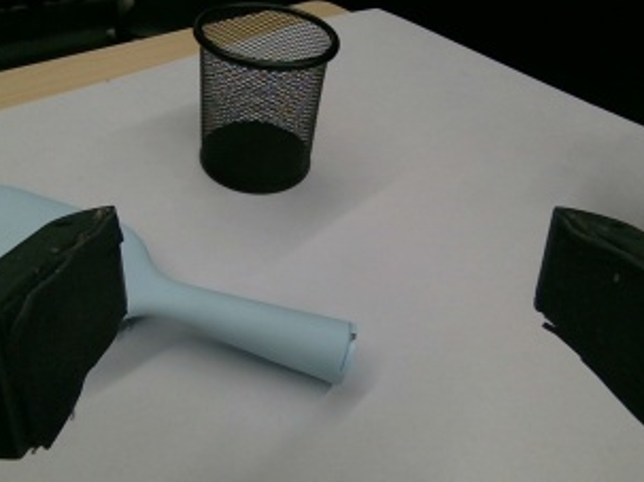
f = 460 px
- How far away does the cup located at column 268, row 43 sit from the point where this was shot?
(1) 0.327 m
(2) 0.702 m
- (1) 0.327 m
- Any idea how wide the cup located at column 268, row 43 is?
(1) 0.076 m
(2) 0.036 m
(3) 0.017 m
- (1) 0.076 m
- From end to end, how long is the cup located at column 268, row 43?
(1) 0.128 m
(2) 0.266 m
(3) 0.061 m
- (1) 0.128 m
